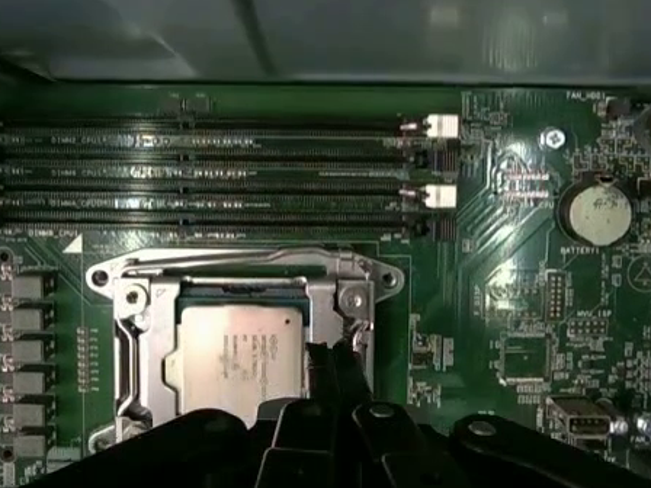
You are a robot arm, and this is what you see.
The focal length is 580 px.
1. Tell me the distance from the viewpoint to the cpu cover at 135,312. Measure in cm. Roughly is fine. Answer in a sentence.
Along the camera's viewing axis, the cpu cover at 135,312 is 18cm out.
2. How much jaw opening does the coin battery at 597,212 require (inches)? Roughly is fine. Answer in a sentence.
A gripper closing on the coin battery at 597,212 needs an opening of about 1in.
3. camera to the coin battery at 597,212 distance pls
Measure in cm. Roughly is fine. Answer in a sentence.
The range from the camera to the coin battery at 597,212 is 18cm.
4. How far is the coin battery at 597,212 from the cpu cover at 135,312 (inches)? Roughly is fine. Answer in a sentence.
The real-world distance between the coin battery at 597,212 and the cpu cover at 135,312 is approximately 6in.
